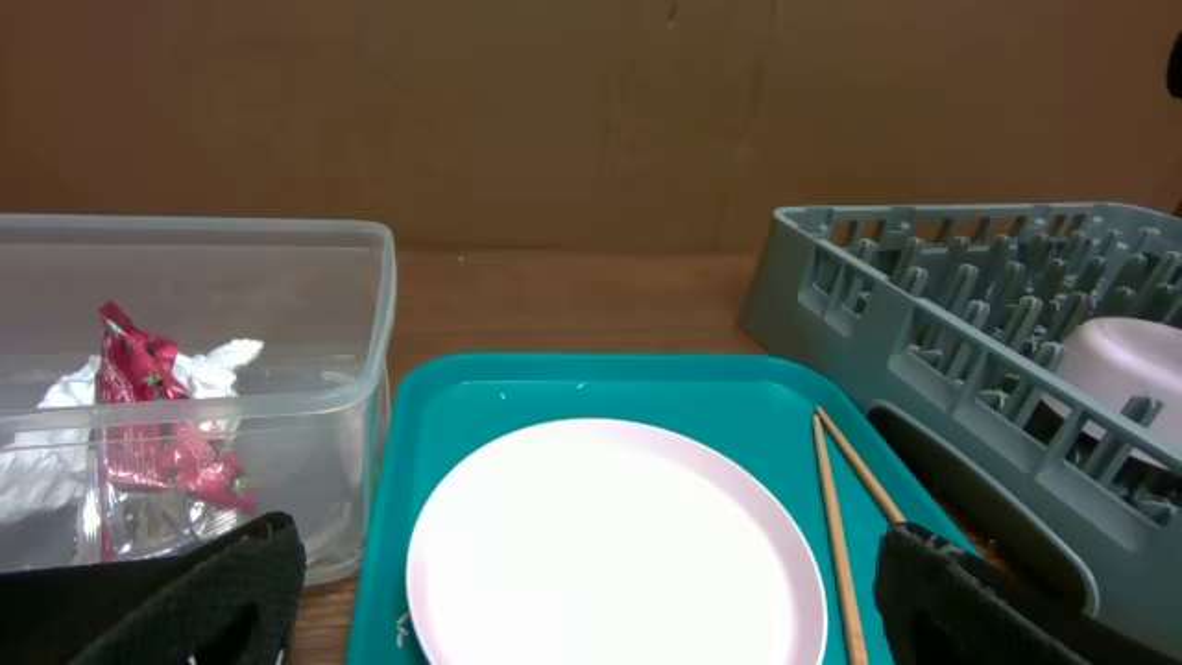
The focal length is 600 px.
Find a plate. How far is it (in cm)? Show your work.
Position in the image: (610, 551)
Endpoints: (410, 542), (806, 542)
Size in the image = 806 - 410 = 396 px
Physical size ≈ 18.7 cm
Distance = focal length × physical size / size in the image = 600 × 18.7 / 396 = 28.3 cm
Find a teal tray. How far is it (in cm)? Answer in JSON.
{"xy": [735, 399], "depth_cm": 42.2}
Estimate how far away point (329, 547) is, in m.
0.26
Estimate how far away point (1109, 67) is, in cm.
64.9
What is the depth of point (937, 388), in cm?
36.5
